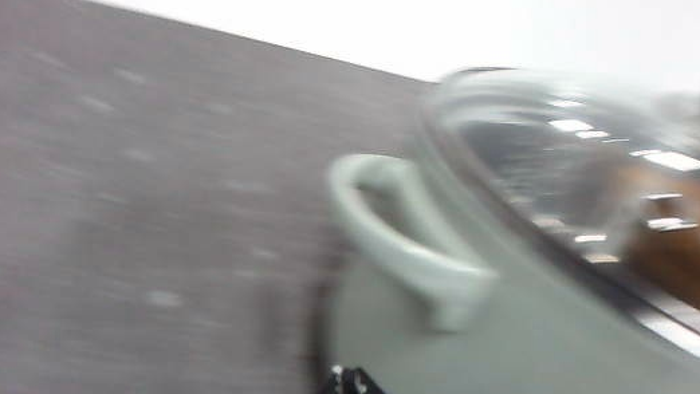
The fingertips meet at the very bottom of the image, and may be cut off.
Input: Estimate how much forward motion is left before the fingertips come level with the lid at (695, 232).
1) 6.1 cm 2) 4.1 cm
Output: 1
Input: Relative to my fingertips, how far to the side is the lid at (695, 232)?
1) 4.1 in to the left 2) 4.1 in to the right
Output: 2
